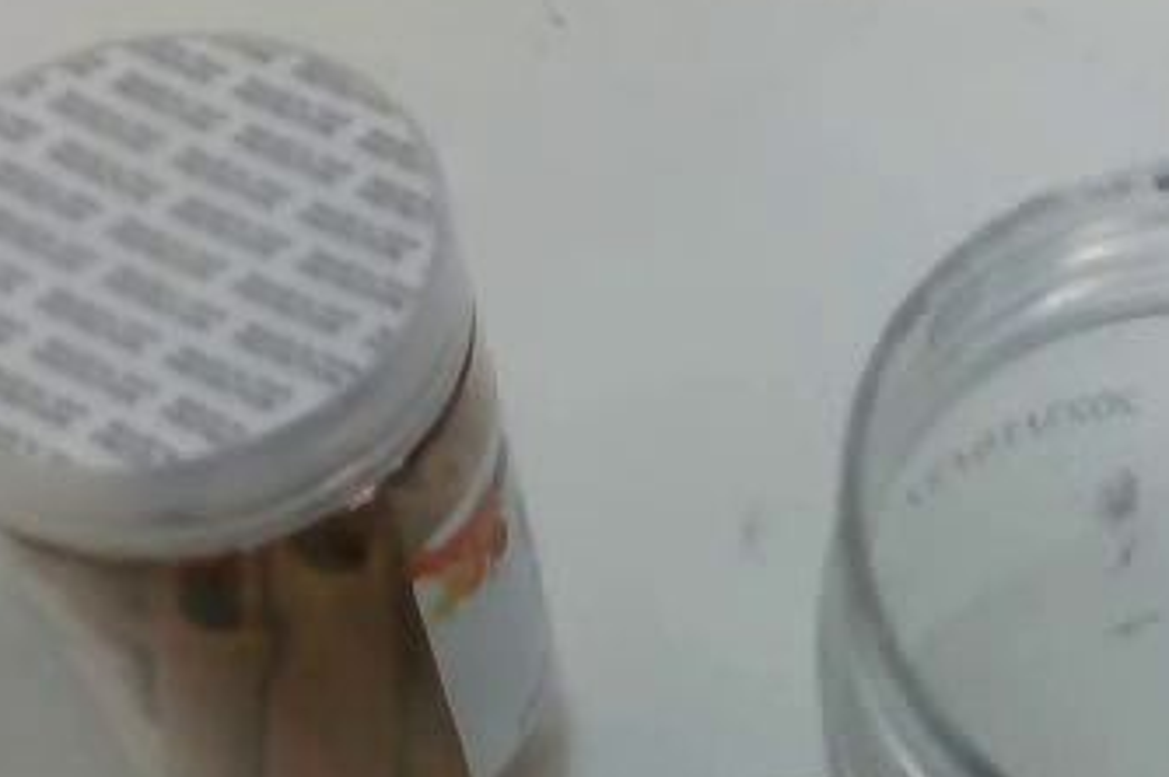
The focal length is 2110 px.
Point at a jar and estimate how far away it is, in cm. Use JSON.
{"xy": [166, 292], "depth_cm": 22.8}
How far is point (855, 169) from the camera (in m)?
0.40
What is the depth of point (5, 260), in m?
0.23
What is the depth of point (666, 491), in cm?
36.0
